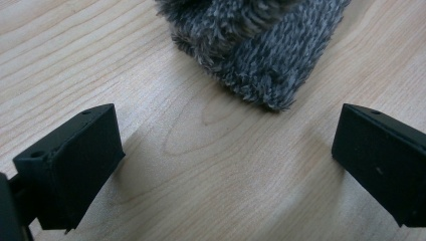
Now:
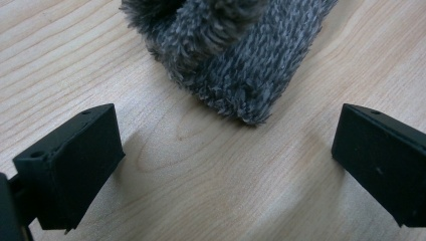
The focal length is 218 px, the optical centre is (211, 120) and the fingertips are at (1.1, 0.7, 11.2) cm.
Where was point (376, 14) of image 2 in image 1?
[393, 6]
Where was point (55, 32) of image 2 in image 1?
[79, 22]
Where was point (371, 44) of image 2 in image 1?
[389, 35]
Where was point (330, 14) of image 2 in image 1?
[349, 5]
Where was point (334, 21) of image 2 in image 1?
[352, 13]
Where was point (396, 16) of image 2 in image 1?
[412, 8]
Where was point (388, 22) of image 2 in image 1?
[405, 14]
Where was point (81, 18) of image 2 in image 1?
[104, 9]
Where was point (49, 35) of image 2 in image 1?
[74, 25]
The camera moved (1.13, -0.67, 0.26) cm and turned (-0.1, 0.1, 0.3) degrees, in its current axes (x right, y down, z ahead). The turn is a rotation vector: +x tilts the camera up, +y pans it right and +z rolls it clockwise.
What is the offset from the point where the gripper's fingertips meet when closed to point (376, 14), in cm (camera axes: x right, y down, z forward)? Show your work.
In image 1: (393, 6)
Lens distortion: small
Without the rotation = (393, 6) rotated by (0.1, -0.1, -0.3) degrees = (392, 5)
Disparity in x = 392 − 376 = 16 px
Pixels from centre = 392 − 211 = 181 px
Depth = (focal length × move right − pixels from centre × move ahead) ÷ disparity = (218 × 1.13 − 181 × 0.26) ÷ 16 = (246.34 − 47.06) ÷ 16 = 199.28 ÷ 16 = 12.5 cm
Right of the camera = (x − centre x) × depth ÷ focal length = (376 − 211) × 12.5 ÷ 218 = 9.5 cm
Down from the camera = (y − centre y) × depth ÷ focal length = (14 − 120) × 12.5 ÷ 218 = -6.1 cm
Offset = (right, down, depth) − fingertips = (9.5, -6.1, 12.5) − (1.1, 0.7, 11.2) = (8.4, -6.8, 1.3) cm
Is that point where the fingertips would close? no
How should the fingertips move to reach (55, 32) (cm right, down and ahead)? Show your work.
In image 1: (79, 22)
Lens distortion: small
Without the rotation = (79, 22) rotated by (0.1, -0.1, -0.3) degrees = (78, 22)
Disparity in x = 78 − 55 = 23 px
Pixels from centre = 78 − 211 = -133 px
Depth = (focal length × move right − pixels from centre × move ahead) ÷ disparity = (218 × 1.13 − (-133) × 0.26) ÷ 23 = (246.34 − (-34.58)) ÷ 23 = 280.92 ÷ 23 = 12.2 cm
Right of the camera = (x − centre x) × depth ÷ focal length = (55 − 211) × 12.2 ÷ 218 = -8.7 cm
Down from the camera = (y − centre y) × depth ÷ focal length = (32 − 120) × 12.2 ÷ 218 = -4.9 cm
Offset = (right, down, depth) − fingertips = (-8.7, -4.9, 12.2) − (1.1, 0.7, 11.2) = (-9.8, -5.6, 1.0) cm
Is that point where the fingertips would close? no
